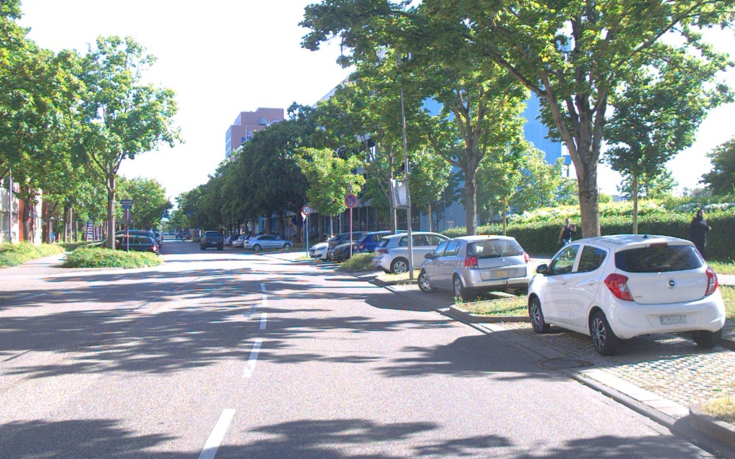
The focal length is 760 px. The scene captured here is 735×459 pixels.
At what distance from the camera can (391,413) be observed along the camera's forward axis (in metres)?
6.69

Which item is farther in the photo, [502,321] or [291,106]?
[291,106]

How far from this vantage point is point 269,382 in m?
8.06

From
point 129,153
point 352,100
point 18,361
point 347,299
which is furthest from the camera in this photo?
point 129,153

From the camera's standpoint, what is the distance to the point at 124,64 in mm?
38004

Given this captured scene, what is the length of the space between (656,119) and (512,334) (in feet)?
48.2

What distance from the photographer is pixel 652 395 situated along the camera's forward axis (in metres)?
7.44

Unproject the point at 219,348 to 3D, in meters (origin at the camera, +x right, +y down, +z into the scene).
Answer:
(-2.03, 1.57, 10.42)

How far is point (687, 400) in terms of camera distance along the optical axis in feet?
23.5

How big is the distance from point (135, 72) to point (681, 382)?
3489 cm

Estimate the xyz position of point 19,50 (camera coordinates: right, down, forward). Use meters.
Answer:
(-8.56, -4.20, 18.53)

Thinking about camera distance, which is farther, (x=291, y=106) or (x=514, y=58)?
(x=291, y=106)

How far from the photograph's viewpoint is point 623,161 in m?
23.3

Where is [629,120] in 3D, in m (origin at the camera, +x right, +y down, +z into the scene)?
(8.00, -3.17, 23.49)

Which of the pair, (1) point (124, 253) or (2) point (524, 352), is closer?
(2) point (524, 352)

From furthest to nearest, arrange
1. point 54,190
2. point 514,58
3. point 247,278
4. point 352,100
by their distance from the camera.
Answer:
1. point 54,190
2. point 352,100
3. point 247,278
4. point 514,58

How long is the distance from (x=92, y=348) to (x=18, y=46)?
32.5ft

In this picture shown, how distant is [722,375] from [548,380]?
1780 millimetres

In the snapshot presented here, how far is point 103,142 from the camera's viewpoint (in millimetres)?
34464

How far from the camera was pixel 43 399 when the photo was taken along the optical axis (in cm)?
737

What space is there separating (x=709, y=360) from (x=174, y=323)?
8.72 metres

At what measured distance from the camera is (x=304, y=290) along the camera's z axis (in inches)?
842

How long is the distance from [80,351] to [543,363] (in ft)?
20.5
